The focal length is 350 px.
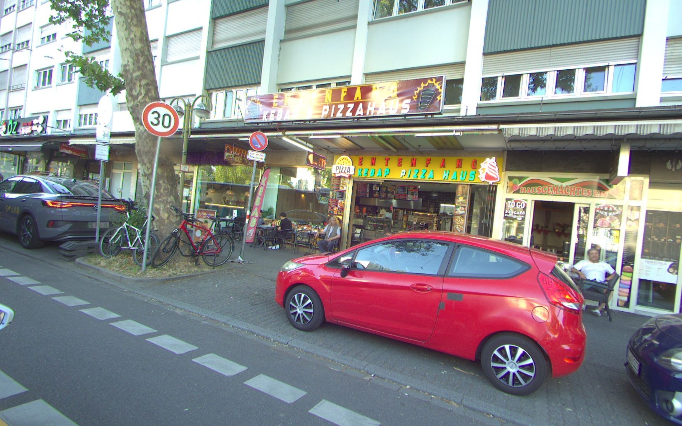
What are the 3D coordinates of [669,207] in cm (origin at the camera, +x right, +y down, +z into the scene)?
(727, -33, 779)

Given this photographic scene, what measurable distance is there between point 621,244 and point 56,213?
1218 centimetres

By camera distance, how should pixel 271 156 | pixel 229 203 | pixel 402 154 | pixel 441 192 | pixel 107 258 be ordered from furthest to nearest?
pixel 229 203 > pixel 441 192 > pixel 271 156 > pixel 402 154 > pixel 107 258

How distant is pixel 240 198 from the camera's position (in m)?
21.9

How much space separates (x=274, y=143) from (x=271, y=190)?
2113 millimetres

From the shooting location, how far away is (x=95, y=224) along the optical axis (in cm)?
806

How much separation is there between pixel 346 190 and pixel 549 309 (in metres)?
8.09

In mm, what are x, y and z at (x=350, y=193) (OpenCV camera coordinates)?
(251, -874, 11012)

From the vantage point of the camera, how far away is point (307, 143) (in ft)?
32.6

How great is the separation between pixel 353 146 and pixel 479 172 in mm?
3676

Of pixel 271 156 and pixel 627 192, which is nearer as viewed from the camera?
pixel 627 192

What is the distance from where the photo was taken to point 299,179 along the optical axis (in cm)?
1219

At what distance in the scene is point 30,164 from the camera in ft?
77.7

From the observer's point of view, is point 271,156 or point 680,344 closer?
point 680,344

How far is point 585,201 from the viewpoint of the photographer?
7.98 metres

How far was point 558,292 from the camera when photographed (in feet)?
11.2

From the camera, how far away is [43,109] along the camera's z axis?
22.4 meters

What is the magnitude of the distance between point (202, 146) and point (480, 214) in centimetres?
1070

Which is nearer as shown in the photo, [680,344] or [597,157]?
[680,344]

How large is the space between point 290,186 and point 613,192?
391 inches

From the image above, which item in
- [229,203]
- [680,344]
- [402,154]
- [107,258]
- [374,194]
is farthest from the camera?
[229,203]

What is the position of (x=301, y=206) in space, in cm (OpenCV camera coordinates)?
(-167, -62, 1430)

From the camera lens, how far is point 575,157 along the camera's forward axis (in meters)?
8.09
